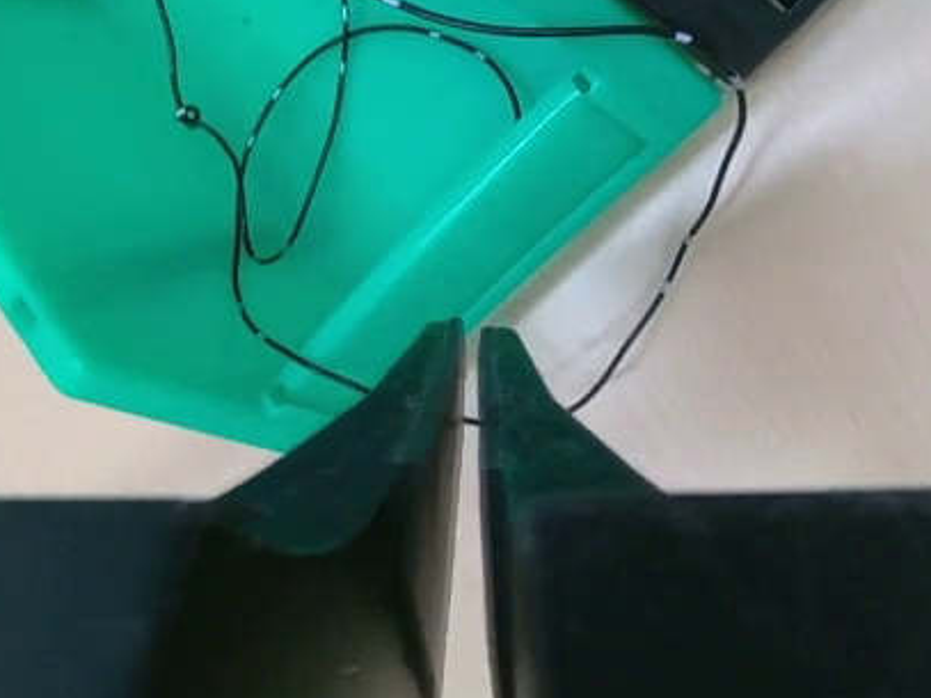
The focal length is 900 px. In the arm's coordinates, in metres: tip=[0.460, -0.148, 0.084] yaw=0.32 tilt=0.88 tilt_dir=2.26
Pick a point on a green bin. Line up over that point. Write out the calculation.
Green bin: at (8, 78)
Spot straight below the gripper: (594, 288)
Error right in the image ≈ -0.125 m
Error up in the image ≈ 0.050 m
Image right, in the arm's axes = (cos(yaw), sin(yaw)) = (cos(0.32), sin(0.32)) = (0.949, 0.315)
Image up, in the arm's axes = (-sin(yaw), cos(yaw)) = (-0.315, 0.949)
Move = error right * image right + error up * image up = -0.125 * (0.949, 0.315) + 0.050 * (-0.315, 0.949) = (-0.134, 0.008) m
New position = tip + move = (0.460, -0.148) + (-0.134, 0.008) = (0.326, -0.140) m
Distance to move = sqrt((-0.134)^2 + 0.008^2) = 0.134 m
Lined up already (within 0.02 m)? 0.134 >= 0.02, so no
